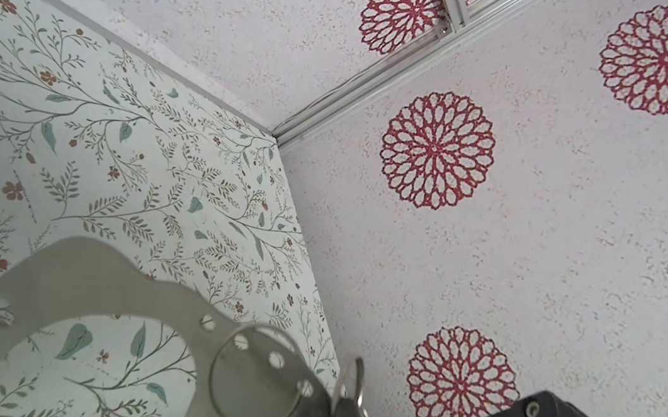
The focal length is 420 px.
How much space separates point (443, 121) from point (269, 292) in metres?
0.429

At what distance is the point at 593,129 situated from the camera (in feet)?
2.185

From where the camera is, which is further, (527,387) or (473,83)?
(473,83)

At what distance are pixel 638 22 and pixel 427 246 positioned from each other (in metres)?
0.475

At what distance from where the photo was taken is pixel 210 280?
1.683ft

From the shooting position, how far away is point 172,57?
629 mm

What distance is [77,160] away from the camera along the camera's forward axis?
40.9cm

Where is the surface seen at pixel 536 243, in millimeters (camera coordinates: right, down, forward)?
(319, 51, 678)

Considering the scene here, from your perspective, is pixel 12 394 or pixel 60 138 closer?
pixel 12 394

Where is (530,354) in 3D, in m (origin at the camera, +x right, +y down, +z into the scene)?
(0.295, 0.205, 0.658)

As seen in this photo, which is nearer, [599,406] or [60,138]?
[60,138]

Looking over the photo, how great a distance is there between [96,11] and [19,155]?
253 millimetres

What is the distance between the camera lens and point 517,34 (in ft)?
2.432

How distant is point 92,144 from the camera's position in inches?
17.06

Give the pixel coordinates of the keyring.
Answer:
[212, 395]

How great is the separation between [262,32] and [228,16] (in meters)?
0.065

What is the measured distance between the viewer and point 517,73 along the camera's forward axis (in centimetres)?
73.2

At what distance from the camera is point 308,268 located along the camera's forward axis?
749 mm
